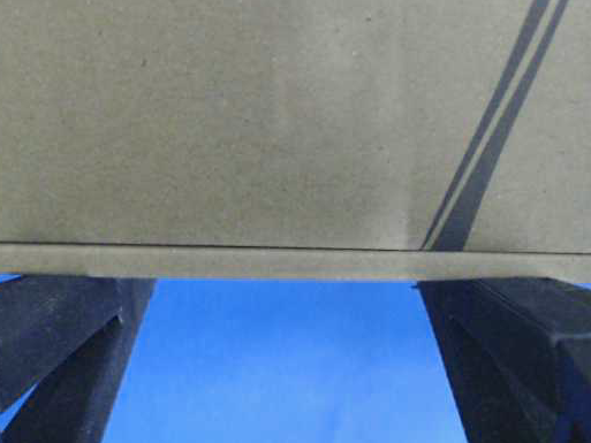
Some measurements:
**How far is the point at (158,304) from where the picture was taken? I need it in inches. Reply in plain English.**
The point at (158,304) sits about 8.9 in away.

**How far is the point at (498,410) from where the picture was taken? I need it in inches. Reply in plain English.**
The point at (498,410) sits about 5.0 in away.

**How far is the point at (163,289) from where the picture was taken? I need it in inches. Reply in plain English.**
The point at (163,289) sits about 8.8 in away.

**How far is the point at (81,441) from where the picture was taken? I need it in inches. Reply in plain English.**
The point at (81,441) sits about 4.9 in away.

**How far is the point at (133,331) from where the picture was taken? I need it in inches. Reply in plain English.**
The point at (133,331) sits about 5.9 in away.

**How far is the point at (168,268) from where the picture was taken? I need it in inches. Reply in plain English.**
The point at (168,268) sits about 4.9 in away.

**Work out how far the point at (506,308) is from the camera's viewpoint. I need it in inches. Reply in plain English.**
About 4.2 in.

